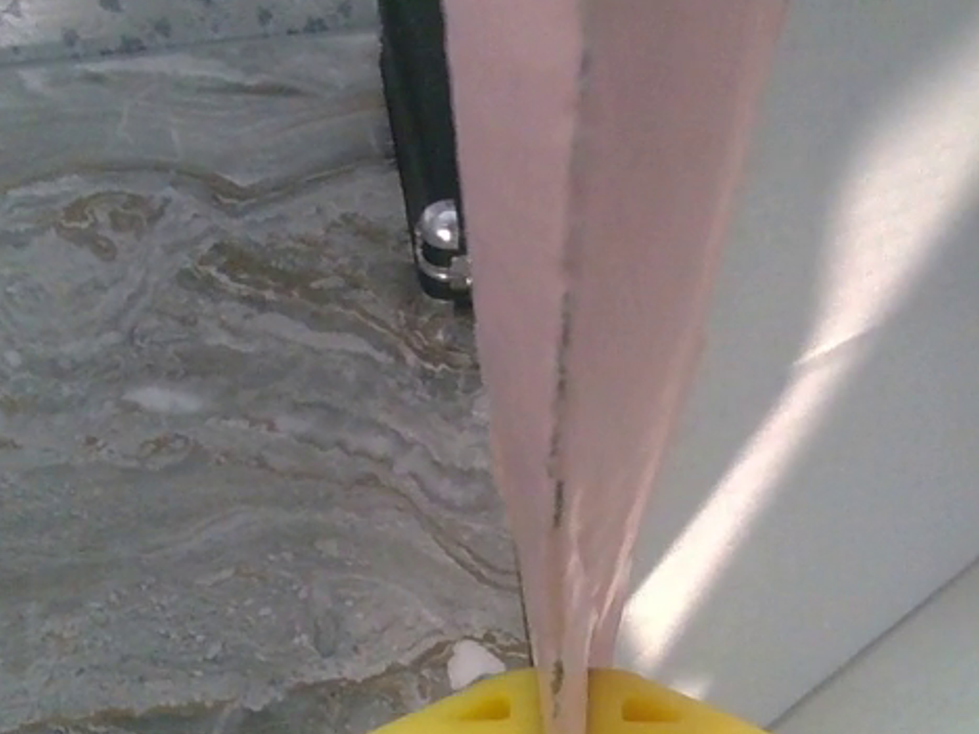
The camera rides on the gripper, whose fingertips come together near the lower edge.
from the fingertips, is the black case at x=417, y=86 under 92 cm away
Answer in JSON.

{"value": true}

